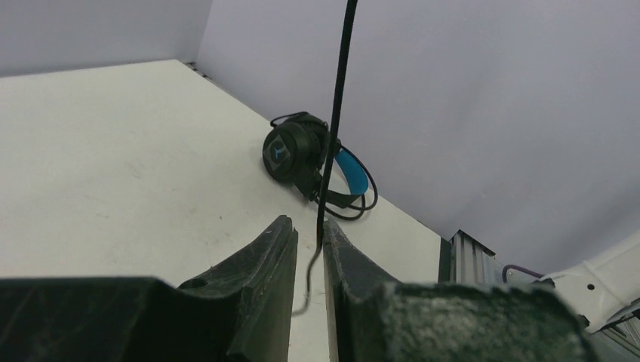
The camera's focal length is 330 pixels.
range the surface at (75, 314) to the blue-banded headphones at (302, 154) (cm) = 48
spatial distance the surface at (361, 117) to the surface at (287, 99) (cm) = 18
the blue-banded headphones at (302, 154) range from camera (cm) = 51
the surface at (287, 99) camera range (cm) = 75
